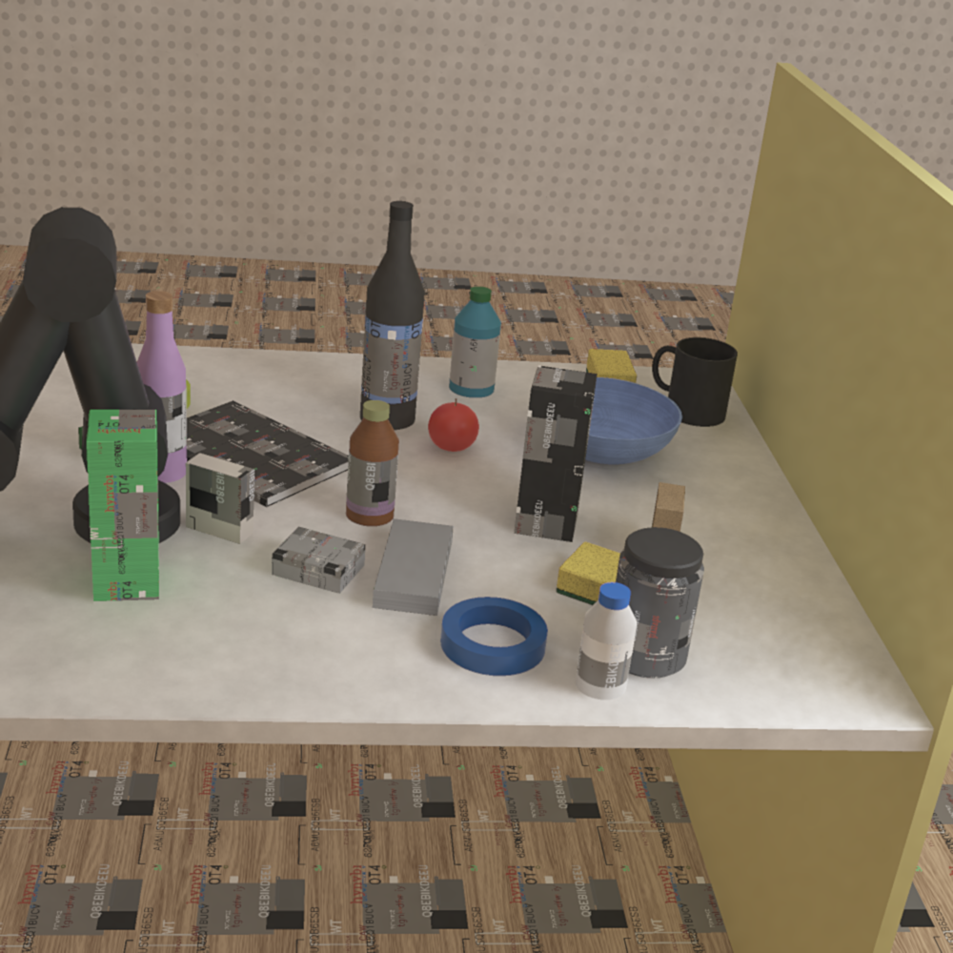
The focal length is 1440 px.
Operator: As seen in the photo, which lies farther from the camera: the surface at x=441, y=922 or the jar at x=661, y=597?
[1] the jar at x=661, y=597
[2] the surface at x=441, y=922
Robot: [2]
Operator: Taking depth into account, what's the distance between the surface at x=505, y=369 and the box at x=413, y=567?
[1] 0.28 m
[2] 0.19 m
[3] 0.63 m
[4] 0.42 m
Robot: [3]
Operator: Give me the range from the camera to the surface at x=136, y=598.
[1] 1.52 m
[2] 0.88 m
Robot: [1]
